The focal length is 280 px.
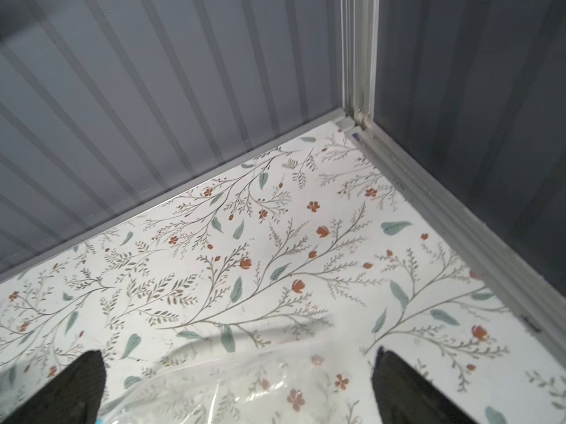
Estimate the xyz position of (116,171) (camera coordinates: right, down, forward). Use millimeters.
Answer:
(-281, -64, 427)

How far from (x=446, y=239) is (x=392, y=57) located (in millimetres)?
238

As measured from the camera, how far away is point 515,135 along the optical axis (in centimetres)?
29.3

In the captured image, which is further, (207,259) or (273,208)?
(273,208)

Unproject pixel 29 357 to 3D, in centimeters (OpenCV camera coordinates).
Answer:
(-35.4, 19.2, 33.9)

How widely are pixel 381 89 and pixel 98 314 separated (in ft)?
1.731

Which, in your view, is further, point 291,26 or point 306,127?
point 306,127

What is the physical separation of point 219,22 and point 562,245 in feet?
1.404

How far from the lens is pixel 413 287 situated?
0.312 m

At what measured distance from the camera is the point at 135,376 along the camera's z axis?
1.002ft

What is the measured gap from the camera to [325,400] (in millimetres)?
268

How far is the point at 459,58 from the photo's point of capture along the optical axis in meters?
0.310

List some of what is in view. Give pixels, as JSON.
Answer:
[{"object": "clear zip-top bag", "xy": [222, 413]}]

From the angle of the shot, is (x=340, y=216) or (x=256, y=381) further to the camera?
(x=340, y=216)

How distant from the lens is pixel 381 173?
40.0 centimetres

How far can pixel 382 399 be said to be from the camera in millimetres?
96

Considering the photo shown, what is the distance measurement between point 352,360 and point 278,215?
0.609ft

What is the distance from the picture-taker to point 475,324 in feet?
0.936
